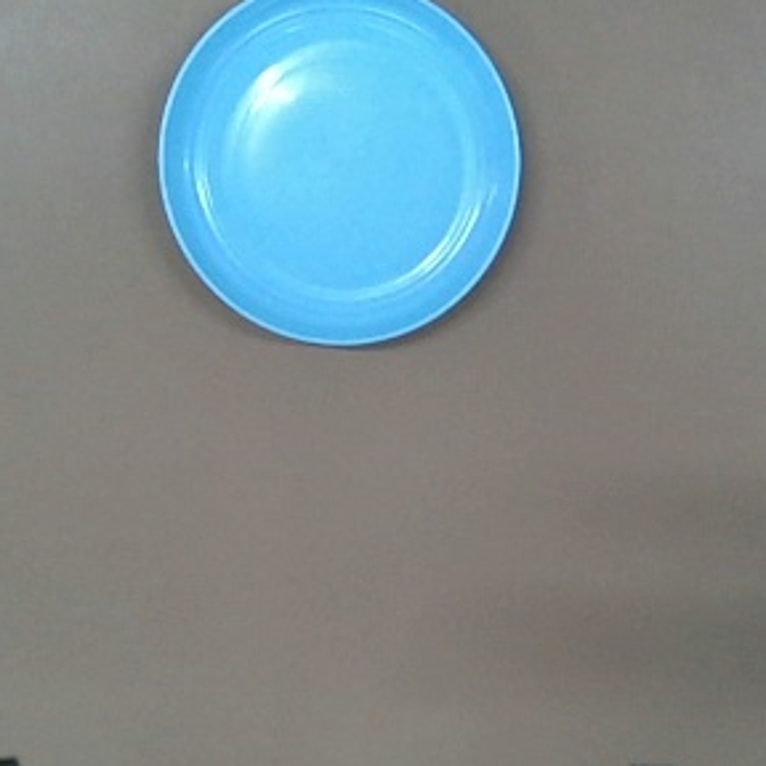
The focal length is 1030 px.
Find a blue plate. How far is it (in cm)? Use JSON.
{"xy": [339, 139], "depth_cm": 57.6}
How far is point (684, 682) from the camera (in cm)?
65.1
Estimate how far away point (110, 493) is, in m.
0.62
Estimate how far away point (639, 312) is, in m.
0.60
